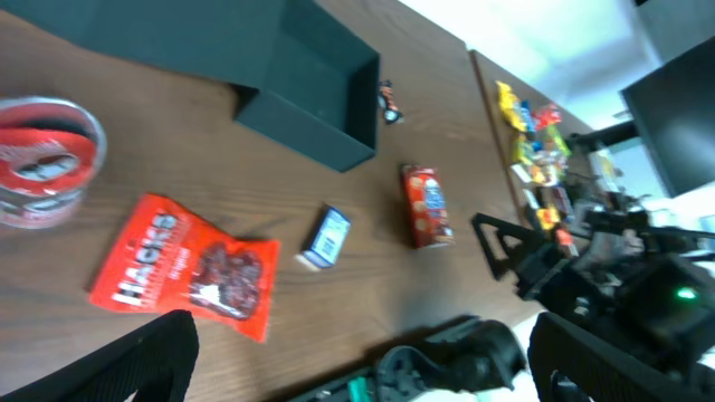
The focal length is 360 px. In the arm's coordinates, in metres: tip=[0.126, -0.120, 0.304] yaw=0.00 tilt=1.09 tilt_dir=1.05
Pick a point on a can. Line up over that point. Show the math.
Can: at (53, 139)
Where the gripper would land: (101, 348)
Gap right in the image ≈ -0.079 m
Gap up in the image ≈ 0.130 m
Image right, in the arm's axes = (cos(yaw), sin(yaw)) = (cos(0.00), sin(0.00)) = (1.000, 0.000)
Image up, in the arm's axes = (-sin(yaw), cos(yaw)) = (0.000, 1.000)
Move = gap right × image right + gap up × image up = -0.079 × (1.000, 0.000) + 0.130 × (0.000, 1.000) = (-0.079, 0.130) m
Target = tip + move = (0.126, -0.120) + (-0.079, 0.130) = (0.047, 0.010) m
Length of the move = √((-0.079)² + 0.130²) = 0.152 m
Lined up already (within 0.02 m)? 0.152 ≥ 0.02, so no
